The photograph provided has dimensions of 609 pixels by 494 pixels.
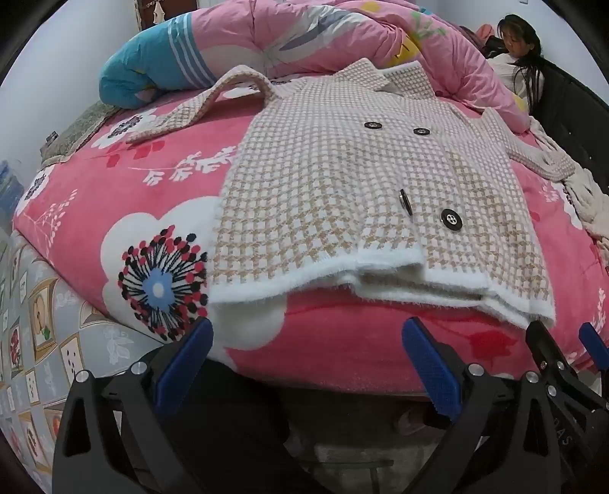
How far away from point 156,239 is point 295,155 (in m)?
0.186

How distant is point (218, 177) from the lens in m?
0.266

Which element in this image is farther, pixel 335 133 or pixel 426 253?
pixel 335 133

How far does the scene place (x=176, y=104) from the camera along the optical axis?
18.87 inches

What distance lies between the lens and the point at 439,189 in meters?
0.215

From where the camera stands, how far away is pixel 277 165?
255mm

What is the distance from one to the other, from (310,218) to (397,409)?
0.643 metres

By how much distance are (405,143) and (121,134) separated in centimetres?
65.8

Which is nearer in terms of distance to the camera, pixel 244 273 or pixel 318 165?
pixel 244 273

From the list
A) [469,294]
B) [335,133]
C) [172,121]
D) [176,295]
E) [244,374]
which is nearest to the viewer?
[469,294]

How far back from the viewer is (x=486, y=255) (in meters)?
0.182

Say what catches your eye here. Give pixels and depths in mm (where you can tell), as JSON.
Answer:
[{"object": "pink flowered bed cover", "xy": [114, 198], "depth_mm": 262}, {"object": "person", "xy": [522, 49]}]

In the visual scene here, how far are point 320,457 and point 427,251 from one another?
2.096 feet

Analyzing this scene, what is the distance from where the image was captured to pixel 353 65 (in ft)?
1.458

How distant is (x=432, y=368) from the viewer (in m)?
0.077

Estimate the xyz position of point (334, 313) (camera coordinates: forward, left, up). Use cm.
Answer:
(18.3, -2.4, -4.6)

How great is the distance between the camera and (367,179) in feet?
0.758

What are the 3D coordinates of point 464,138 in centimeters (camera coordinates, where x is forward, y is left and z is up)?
(28.7, -26.6, 19.6)
